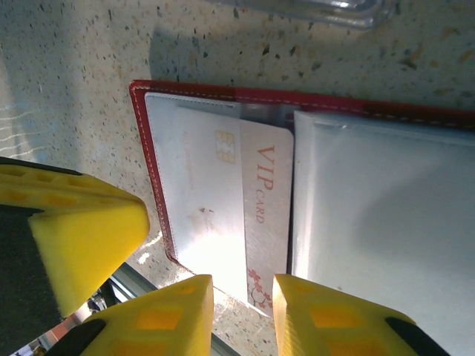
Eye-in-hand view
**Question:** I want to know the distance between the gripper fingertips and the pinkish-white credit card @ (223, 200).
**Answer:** Around 3.5 cm to the pinkish-white credit card @ (223, 200).

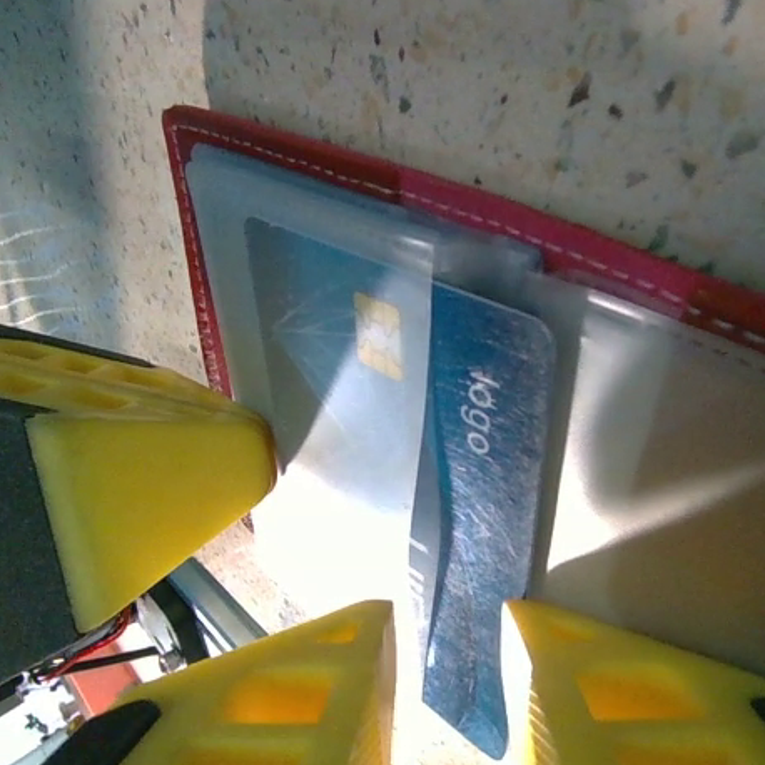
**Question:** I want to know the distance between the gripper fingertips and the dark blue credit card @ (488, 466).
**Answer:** Around 2.7 cm to the dark blue credit card @ (488, 466).

